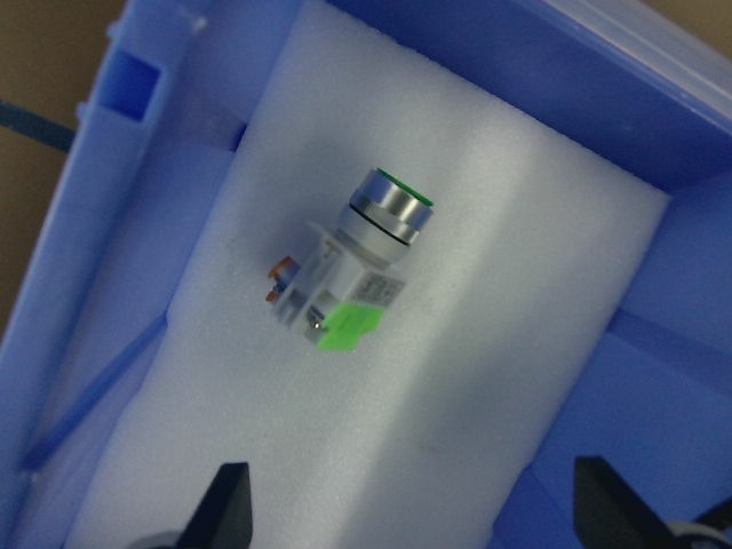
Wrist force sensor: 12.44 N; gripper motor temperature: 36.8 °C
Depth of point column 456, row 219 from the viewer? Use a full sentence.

The distance from the camera to point column 456, row 219 is 239 mm.

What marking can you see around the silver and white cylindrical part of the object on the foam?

There is a thin dark ring around it.

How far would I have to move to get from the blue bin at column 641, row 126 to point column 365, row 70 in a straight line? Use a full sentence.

Taking depth into account, the blue bin at column 641, row 126 and point column 365, row 70 are 113 mm apart.

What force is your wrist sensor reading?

12.44 N

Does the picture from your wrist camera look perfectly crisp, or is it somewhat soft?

It looks somewhat soft and slightly blurry.

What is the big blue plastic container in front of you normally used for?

Storing or carrying items

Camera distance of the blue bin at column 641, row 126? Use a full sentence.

The blue bin at column 641, row 126 appears at a camera distance of 209 mm.

